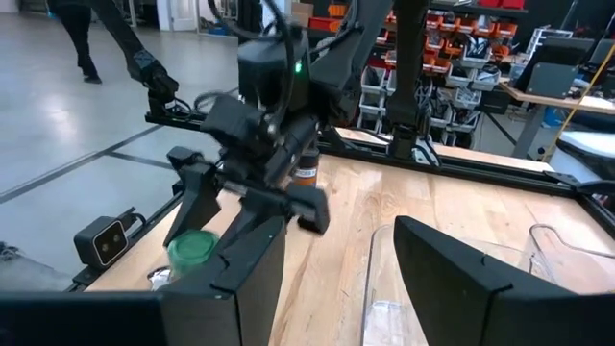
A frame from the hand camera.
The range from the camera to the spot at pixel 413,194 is 24 inches.
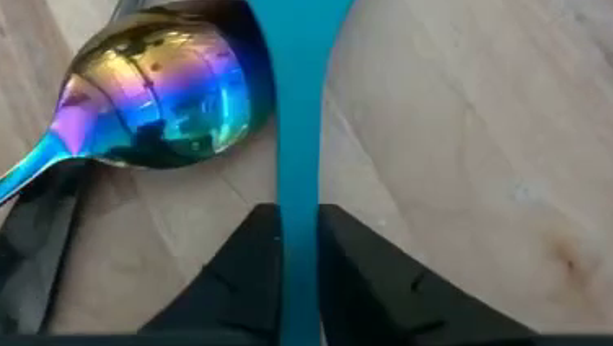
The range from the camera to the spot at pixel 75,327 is 4 inches.
